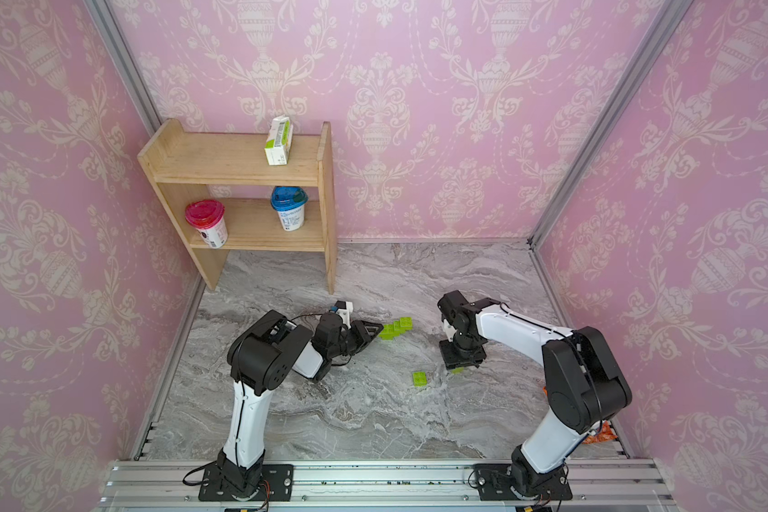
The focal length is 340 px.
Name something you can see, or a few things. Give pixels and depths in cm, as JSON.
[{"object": "aluminium base rail", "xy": [430, 496], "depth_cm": 74.5}, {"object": "wooden shelf unit", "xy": [219, 193], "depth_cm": 110.7}, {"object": "white green carton box", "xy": [278, 145], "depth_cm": 76.2}, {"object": "pink lid cup", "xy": [207, 216], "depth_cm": 83.8}, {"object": "blue lid cup", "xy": [289, 201], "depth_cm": 88.9}]
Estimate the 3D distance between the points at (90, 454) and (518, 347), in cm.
88.8
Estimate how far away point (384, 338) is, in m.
0.977
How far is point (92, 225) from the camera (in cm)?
72.3
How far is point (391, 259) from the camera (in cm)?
117.2
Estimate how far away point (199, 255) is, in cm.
96.6
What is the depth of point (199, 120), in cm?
92.0
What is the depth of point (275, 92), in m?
0.863
